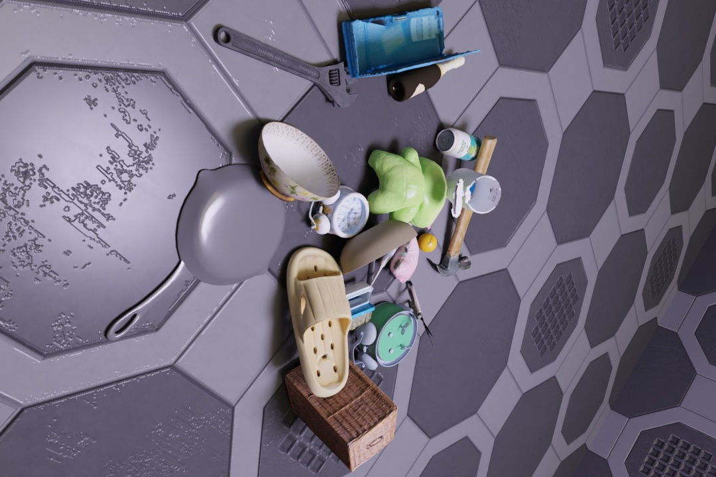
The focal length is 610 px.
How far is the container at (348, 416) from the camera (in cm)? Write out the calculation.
Opposite edges: (299, 366), (382, 450)
Physical size parallel to the image plane ≈ 21.5 cm
Size in pixels = √((382 - 299)² + (450 - 366)²) = 118 px
Depth = focal length · physical size / size in pixels = 610 · 21.5 / 118 = 111.1 cm
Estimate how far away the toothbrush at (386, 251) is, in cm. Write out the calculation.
Opposite edges: (409, 223), (372, 291)
Physical size parallel to the image plane ≈ 15.3 cm
Size in pixels = √((409 - 372)² + (291 - 223)²) = 77 px
Depth = focal length · physical size / size in pixels = 610 · 15.3 / 77 = 121.2 cm
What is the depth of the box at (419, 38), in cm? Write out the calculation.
Opposite edges: (347, 71), (479, 50)
Physical size parallel to the image plane ≈ 22.1 cm
Size in pixels = √((479 - 347)² + (71 - 50)²) = 134 px
Depth = focal length · physical size / size in pixels = 610 · 22.1 / 134 = 100.6 cm
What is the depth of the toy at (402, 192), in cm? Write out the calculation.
Opposite edges: (409, 146), (409, 223)
Physical size parallel to the image plane ≈ 14.5 cm
Size in pixels = 223 - 146 = 77 px
Depth = focal length · physical size / size in pixels = 610 · 14.5 / 77 = 114.9 cm
